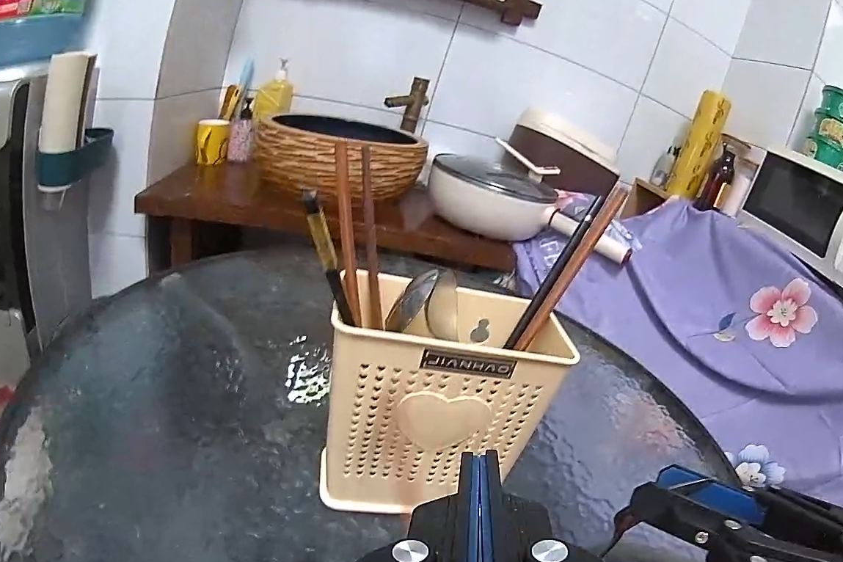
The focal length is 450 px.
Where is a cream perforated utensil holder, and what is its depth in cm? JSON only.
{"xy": [453, 410], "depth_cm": 26.4}
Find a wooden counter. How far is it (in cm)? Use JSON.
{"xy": [217, 199], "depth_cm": 72.8}
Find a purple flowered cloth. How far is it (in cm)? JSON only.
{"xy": [740, 323], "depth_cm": 84.5}
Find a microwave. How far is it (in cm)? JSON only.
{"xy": [827, 214], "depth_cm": 76.7}
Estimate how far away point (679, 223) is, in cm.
110.2
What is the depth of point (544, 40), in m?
1.056
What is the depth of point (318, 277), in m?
0.586
